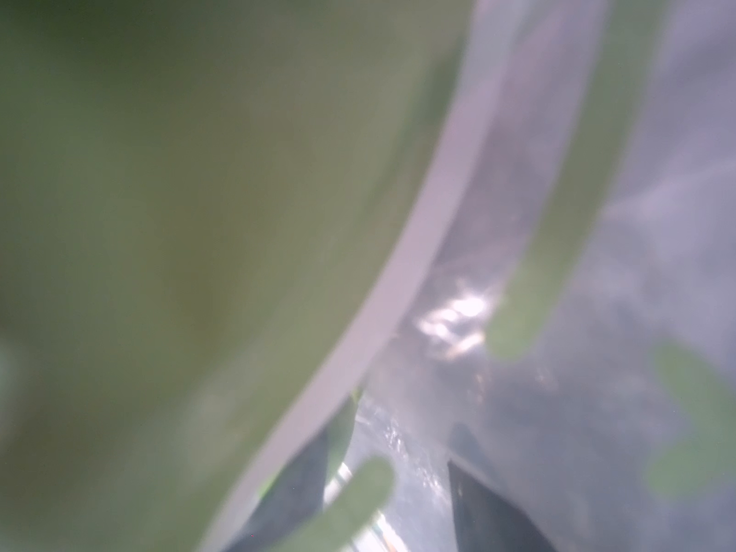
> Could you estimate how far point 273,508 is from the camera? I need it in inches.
About 2.6 inches.
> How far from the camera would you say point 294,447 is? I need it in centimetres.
It's 10.9 centimetres away.
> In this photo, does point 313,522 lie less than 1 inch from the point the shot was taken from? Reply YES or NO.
NO.
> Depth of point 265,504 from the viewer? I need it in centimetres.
Roughly 6.7 centimetres.
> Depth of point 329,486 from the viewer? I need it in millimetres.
About 106 millimetres from the camera.
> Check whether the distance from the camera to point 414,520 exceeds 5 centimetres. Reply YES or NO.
YES.
